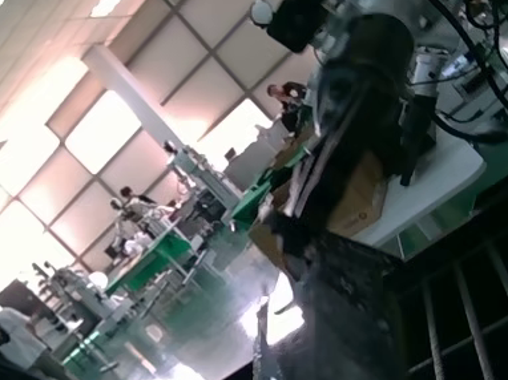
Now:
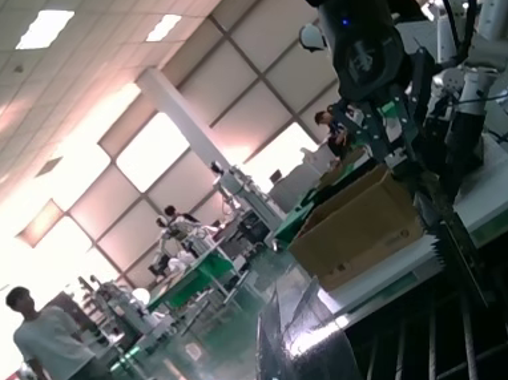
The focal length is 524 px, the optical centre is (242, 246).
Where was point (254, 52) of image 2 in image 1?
[204, 27]
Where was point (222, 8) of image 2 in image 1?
out of view
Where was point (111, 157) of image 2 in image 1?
[59, 138]
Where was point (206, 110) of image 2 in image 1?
[157, 88]
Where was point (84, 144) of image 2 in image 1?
[30, 125]
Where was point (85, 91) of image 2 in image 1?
[29, 70]
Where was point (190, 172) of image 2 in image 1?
[143, 152]
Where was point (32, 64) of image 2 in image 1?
out of view
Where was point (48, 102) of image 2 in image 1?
out of view
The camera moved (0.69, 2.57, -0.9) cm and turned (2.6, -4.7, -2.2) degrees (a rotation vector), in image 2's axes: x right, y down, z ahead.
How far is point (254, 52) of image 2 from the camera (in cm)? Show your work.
Same point in image 1: (204, 27)
Lens distortion: small
With the camera's turn undone = (204, 27) rotated by (-2.6, 4.7, 2.2) degrees = (255, 54)
Disparity in y = 54 - 52 = 2 px, too small to triangulate
Depth by eye ≈ 753.5 cm
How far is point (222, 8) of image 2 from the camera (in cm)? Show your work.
Same point in image 1: out of view, so can't triangulate
Depth by eye ≈ 749.2 cm
